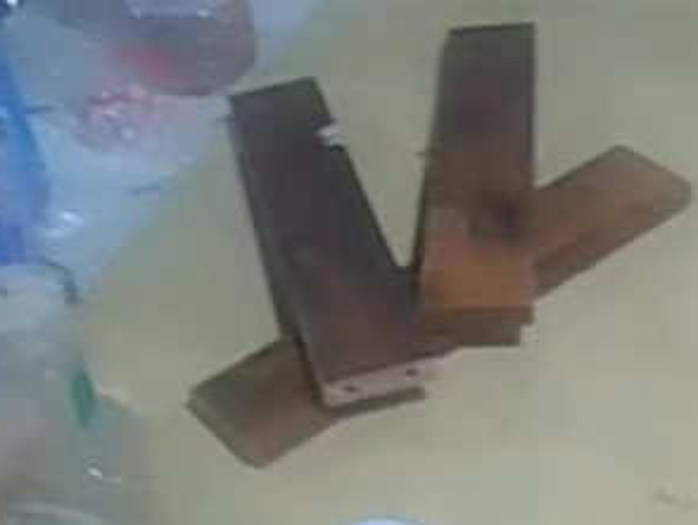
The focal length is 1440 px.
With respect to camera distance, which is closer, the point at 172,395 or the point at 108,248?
the point at 172,395

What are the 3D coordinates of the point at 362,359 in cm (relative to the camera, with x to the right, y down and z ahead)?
(0.7, 5.0, 74.5)

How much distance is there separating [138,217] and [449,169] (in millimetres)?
197

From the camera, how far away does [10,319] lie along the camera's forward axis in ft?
1.710

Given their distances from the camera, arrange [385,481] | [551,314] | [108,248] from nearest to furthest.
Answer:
[385,481] → [551,314] → [108,248]

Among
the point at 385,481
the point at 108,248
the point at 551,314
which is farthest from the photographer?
the point at 108,248

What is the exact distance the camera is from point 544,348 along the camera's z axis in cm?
76.6

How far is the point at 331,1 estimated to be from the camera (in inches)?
44.28

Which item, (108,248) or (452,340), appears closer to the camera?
(452,340)

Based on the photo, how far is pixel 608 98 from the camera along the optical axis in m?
0.964

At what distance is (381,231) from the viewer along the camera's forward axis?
2.704ft

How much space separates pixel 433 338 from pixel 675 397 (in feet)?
0.426

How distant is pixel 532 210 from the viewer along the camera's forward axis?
2.703 ft

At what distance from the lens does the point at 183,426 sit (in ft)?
2.393

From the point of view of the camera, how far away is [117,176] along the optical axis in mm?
951

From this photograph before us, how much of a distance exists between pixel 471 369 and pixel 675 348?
0.358 ft

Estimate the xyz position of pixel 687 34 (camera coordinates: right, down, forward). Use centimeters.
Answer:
(24.0, -16.1, 103.3)

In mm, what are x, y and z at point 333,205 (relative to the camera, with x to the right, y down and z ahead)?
(-9, -33, 846)

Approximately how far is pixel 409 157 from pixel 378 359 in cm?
19.7

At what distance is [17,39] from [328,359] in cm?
46.2

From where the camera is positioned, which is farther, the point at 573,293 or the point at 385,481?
the point at 573,293

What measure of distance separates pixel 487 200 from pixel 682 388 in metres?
0.164

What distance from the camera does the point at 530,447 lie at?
71.8 centimetres
